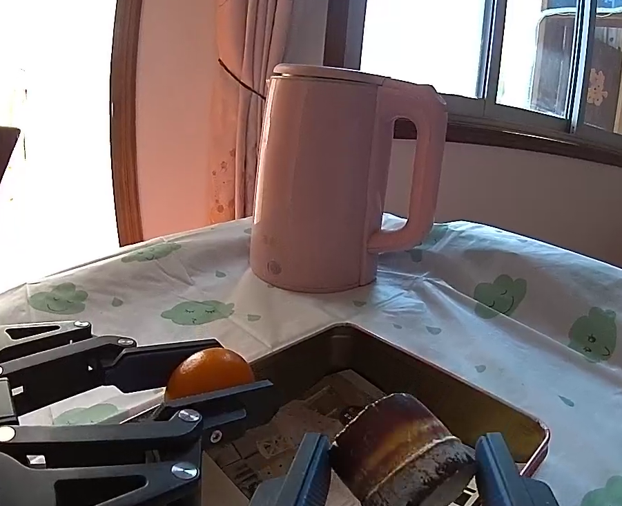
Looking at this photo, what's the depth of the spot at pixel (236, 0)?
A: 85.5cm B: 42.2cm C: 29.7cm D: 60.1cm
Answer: A
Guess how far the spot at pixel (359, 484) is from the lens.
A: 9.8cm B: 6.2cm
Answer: A
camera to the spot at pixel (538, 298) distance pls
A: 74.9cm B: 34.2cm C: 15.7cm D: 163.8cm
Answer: B
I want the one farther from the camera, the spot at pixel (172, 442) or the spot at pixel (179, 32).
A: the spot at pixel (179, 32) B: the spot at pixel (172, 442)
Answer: A
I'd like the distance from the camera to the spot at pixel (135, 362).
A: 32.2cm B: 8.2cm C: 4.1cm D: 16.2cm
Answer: D
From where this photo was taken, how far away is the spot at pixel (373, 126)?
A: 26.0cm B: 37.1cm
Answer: B
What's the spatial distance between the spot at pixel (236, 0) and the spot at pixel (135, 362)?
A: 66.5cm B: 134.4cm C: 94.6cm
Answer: C
